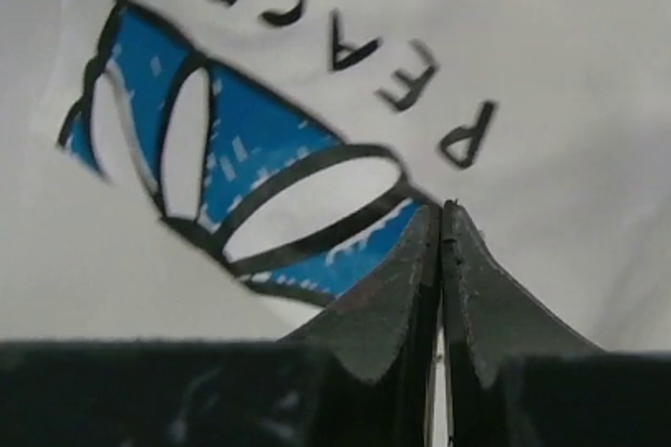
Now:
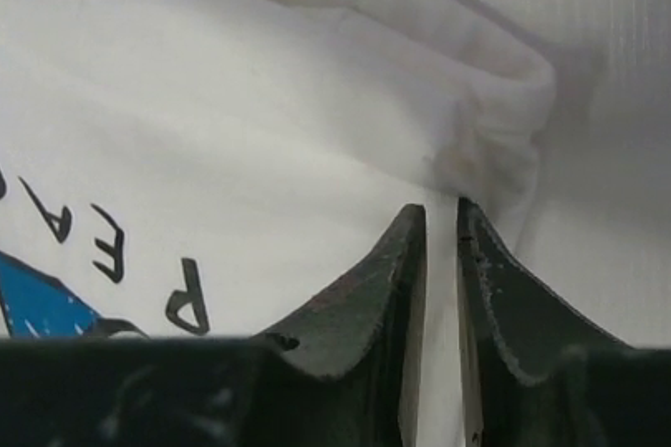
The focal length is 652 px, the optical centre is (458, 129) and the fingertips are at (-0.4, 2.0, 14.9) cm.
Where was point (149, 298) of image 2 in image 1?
[428, 129]
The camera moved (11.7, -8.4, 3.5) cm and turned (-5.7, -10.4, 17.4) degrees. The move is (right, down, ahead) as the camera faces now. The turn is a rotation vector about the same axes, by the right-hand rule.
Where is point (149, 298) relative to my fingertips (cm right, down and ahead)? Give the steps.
Same point in image 1: (428, 129)
Lens distortion: small
Corrected for the turn = (428, 129) rotated by (5.7, 10.4, -17.4) degrees = (537, 56)
Parallax in x = 537 − 149 = 388 px
Pixels from centre = 537 − 458 = 79 px
Depth = (focal length × move right − pixels from centre × move ahead) / parallax = (652 × 11.7 − 79 × 3.5) / 388 = (7628.4 − 276.5) / 388 = 7351.9 / 388 = 18.9 cm
Right of the camera ≈ -9.1 cm
Down from the camera ≈ 5.0 cm
From the fingertips = (right, down, depth) − fingertips = (-9.1, 5.0, 18.9) − (-0.4, 2.0, 14.9) = (-8.7, 3.0, 4.0) cm
Between the fingers? no
